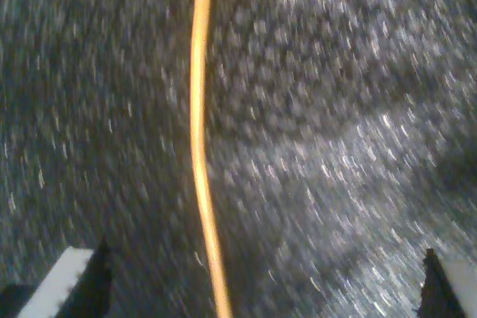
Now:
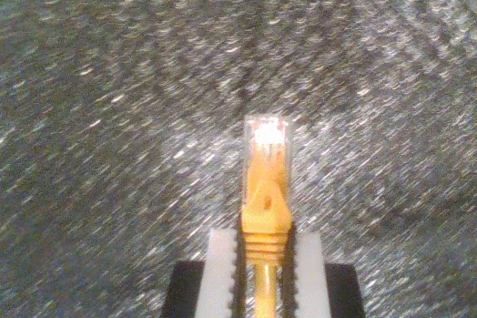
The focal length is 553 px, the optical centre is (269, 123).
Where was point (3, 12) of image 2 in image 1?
out of view
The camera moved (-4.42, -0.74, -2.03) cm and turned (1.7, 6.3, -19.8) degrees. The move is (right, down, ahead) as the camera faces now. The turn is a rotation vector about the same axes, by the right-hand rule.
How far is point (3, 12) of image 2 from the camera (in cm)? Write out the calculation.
In image 1: out of view, so can't triangulate
Depth ≈ 24.1 cm
